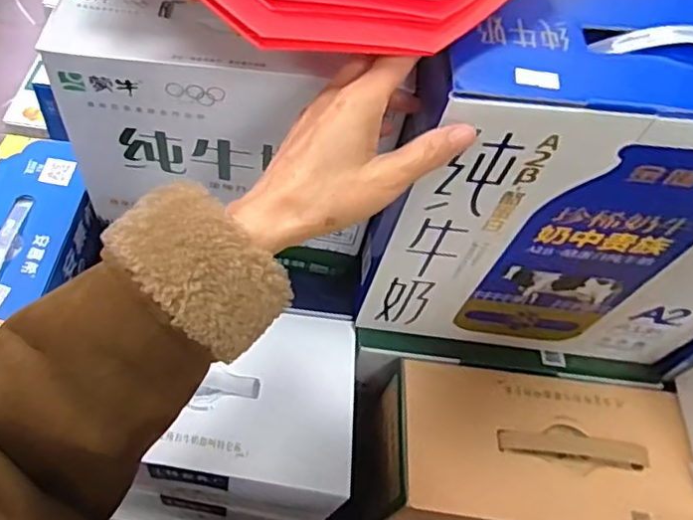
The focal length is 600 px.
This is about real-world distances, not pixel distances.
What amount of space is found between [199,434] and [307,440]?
94 millimetres

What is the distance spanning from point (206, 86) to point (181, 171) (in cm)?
10.9

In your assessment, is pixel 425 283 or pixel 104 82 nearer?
pixel 104 82

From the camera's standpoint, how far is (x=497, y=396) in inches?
22.83

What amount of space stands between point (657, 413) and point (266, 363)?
0.34 metres

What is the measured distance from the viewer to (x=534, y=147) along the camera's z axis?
0.38 metres

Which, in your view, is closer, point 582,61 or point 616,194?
point 582,61

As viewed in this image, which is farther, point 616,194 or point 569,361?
point 569,361

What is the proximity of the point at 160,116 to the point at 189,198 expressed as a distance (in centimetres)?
16.8

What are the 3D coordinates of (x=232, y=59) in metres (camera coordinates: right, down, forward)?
(-0.079, -0.138, 0.396)

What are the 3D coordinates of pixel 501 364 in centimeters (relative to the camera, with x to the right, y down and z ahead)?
(13.5, 9.6, 61.1)

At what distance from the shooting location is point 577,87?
35.2cm

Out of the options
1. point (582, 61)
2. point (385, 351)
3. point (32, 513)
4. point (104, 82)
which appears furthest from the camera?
point (385, 351)

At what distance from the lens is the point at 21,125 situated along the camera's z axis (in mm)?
1001

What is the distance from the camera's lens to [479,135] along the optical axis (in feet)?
1.20

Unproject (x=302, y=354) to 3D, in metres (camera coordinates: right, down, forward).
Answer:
(-0.046, 0.089, 0.574)

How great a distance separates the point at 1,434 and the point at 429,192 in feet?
0.97

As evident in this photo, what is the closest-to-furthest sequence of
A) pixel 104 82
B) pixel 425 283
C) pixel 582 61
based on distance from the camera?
pixel 582 61 → pixel 104 82 → pixel 425 283

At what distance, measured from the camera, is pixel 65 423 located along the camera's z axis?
0.28 metres

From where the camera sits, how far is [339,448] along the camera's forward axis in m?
0.54

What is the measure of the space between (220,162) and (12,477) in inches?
11.39

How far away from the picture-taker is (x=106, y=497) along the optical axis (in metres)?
0.33

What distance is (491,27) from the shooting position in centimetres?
37.1
